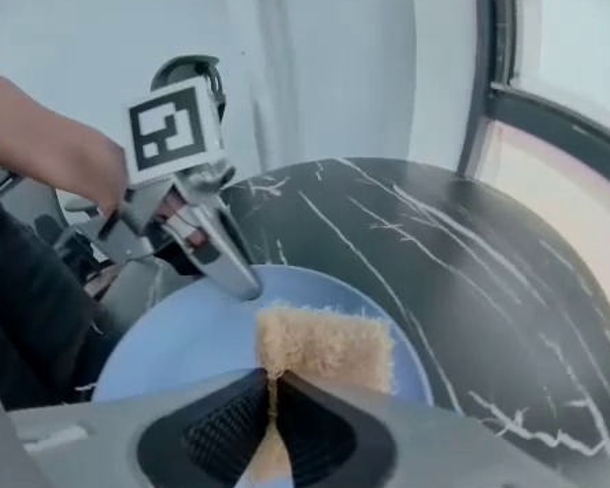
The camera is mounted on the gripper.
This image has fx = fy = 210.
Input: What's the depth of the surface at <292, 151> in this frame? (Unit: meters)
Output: I'd estimate 1.099 meters.
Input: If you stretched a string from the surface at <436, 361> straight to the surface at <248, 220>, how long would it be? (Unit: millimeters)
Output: They're about 305 millimeters apart.
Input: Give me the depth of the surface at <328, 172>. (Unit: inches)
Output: It's 17.9 inches away.
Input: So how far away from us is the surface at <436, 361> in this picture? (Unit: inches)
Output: I'd say 5.7 inches.
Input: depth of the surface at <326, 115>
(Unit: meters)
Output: It's roughly 0.780 meters from the lens.
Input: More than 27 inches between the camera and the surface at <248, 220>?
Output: No
